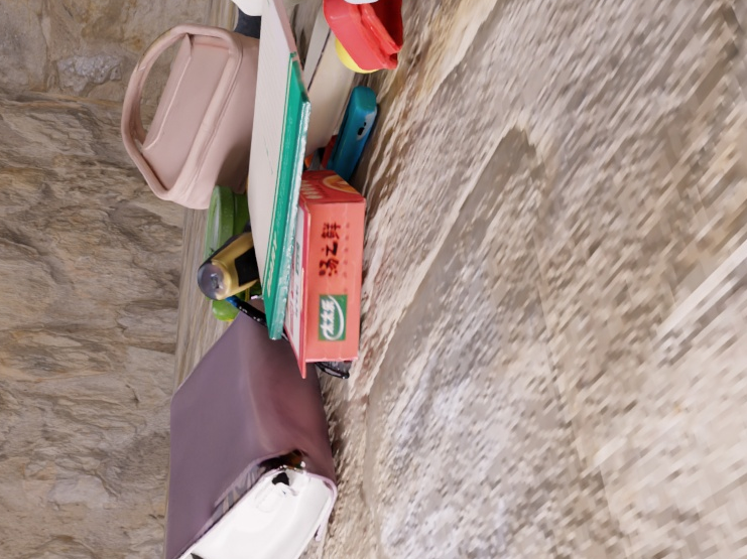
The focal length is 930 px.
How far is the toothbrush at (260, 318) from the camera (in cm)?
71.1
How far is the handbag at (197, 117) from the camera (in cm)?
103.7
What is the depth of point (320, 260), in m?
0.617
